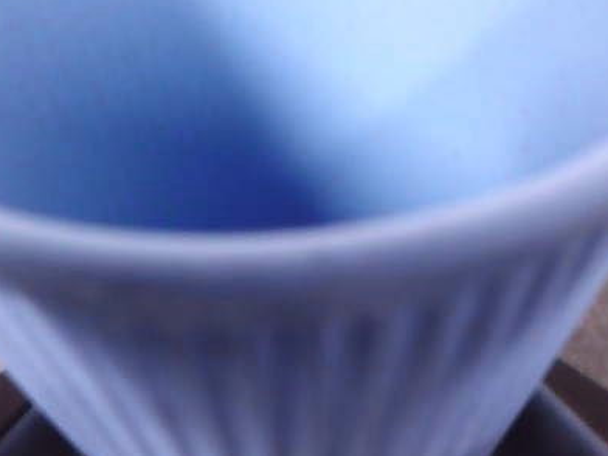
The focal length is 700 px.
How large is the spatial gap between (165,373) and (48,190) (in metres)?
0.052

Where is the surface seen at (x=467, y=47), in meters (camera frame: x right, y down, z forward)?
(0.025, -0.028, 0.107)

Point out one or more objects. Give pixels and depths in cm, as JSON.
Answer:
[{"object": "cup", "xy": [284, 210], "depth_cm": 13.8}]

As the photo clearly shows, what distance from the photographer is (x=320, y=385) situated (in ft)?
0.222

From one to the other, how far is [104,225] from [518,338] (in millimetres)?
73

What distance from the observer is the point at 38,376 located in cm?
7.0

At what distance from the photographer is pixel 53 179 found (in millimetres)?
106

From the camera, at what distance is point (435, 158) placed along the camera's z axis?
0.119 metres

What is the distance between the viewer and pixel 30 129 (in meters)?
0.101

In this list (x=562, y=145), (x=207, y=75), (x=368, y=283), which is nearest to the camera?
(x=368, y=283)

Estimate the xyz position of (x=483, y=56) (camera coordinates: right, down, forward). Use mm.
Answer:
(27, -26, 106)

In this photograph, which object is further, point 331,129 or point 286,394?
point 331,129

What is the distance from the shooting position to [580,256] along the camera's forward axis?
6.3 cm

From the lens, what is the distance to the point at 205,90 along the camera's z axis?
0.120 m

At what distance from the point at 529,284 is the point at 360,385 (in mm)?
19

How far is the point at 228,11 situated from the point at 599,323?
0.127 meters

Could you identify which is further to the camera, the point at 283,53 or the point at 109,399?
the point at 283,53

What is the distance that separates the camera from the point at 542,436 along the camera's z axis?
91mm
